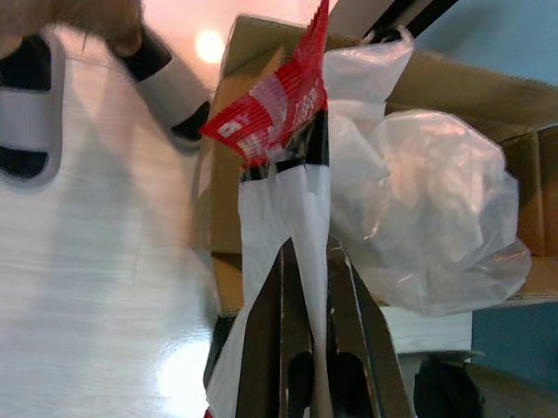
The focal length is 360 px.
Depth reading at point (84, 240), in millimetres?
568 mm

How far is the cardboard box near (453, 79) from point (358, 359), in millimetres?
357 mm

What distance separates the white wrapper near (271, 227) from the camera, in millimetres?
125 mm

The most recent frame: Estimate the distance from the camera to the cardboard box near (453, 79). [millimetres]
347 mm

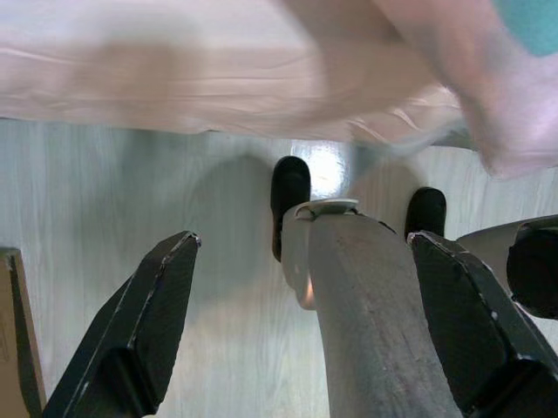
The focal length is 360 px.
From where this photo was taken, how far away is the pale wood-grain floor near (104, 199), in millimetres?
640 mm

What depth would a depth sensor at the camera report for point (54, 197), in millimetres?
639 mm

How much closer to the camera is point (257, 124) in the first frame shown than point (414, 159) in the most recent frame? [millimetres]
520 mm

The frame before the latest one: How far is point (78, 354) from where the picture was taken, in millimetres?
548 mm

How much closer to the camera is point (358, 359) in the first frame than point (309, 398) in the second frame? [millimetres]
656 mm

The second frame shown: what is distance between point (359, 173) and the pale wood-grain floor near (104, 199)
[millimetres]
457 mm

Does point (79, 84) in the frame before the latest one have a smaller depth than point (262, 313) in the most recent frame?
yes

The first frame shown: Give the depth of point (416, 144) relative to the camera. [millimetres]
287 mm

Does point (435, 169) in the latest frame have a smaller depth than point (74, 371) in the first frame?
no

